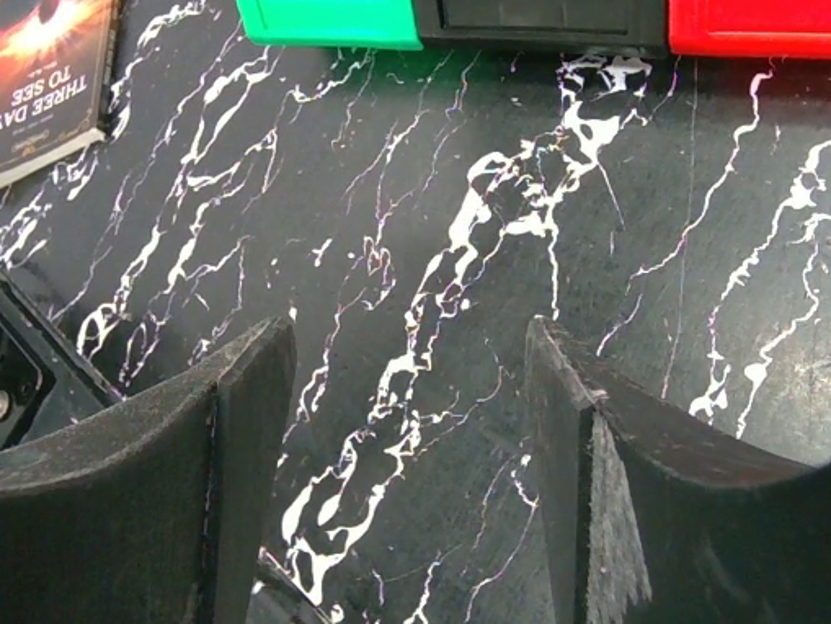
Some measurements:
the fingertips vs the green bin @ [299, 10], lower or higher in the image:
lower
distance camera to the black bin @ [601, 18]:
29 centimetres
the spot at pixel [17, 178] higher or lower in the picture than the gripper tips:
higher
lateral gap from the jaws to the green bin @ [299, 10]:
left: 6 centimetres
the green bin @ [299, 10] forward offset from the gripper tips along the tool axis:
26 centimetres
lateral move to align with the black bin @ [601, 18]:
right: 8 centimetres
